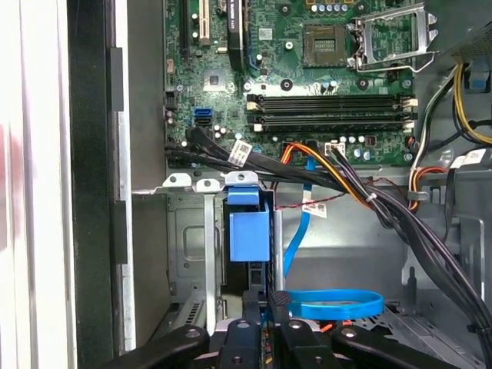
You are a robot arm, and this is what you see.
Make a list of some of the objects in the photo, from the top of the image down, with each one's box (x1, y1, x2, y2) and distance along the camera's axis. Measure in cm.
1. green motherboard: [164, 0, 414, 165]; 29.9 cm
2. metal CPU socket bracket: [348, 3, 438, 73]; 29.4 cm
3. yellow wire: [454, 64, 492, 145]; 27.6 cm
4. black cable bundle: [166, 128, 492, 369]; 20.1 cm
5. yellow wire: [291, 143, 369, 207]; 25.4 cm
6. yellow wire: [281, 145, 294, 164]; 26.5 cm
7. blue flat cable: [284, 157, 315, 278]; 25.0 cm
8. blue plastic latch: [228, 186, 260, 206]; 15.7 cm
9. blue plastic latch: [229, 203, 270, 262]; 16.1 cm
10. blue flat cable: [288, 289, 384, 321]; 16.1 cm

